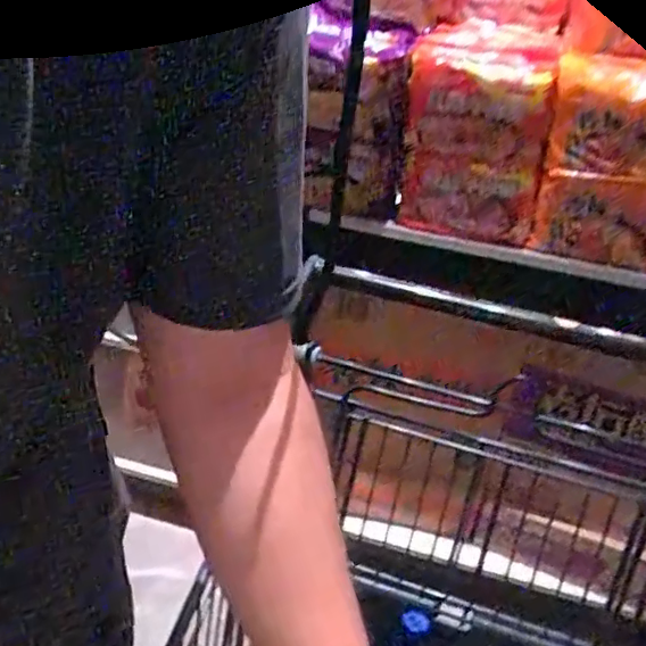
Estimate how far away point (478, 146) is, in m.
0.95
